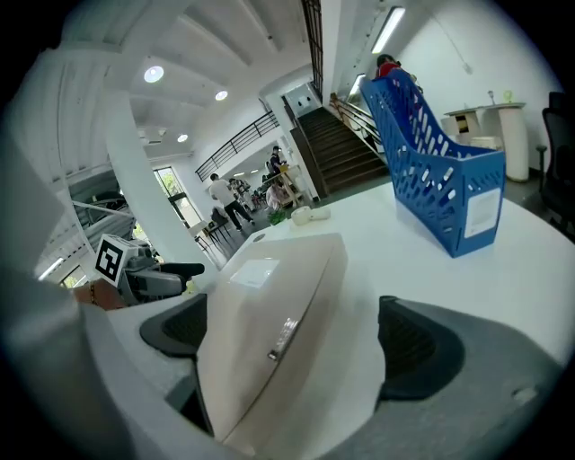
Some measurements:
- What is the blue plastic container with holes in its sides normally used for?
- Holding and organizing items
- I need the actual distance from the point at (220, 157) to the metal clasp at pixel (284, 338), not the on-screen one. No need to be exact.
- Estimated: 8.5 metres.
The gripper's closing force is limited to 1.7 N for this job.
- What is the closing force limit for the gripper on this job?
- The closing force limit is 1.7 N.
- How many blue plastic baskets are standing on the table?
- There is one blue plastic basket on the table.
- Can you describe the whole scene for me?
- A gripper is positioned at a white table, with a pale case between its dark fingertips and other items on the tabletop. Behind the table is a bright indoor space with a high white ceiling, a staircase and railings. Some people are visible in the background.
